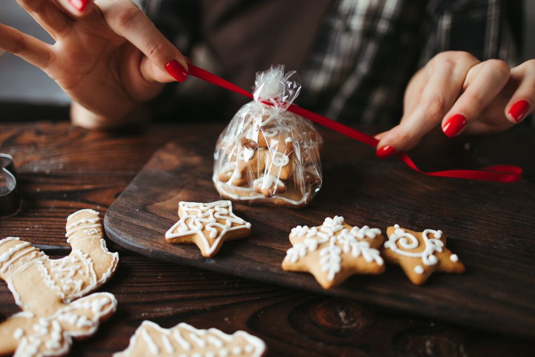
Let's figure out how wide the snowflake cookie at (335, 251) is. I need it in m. 0.060 meters
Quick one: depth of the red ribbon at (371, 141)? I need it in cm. 44.4 centimeters
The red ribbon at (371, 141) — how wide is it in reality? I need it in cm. 0.6 centimeters
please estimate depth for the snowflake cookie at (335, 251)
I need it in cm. 33.6 centimeters
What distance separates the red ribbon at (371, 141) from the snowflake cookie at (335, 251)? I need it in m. 0.141 meters
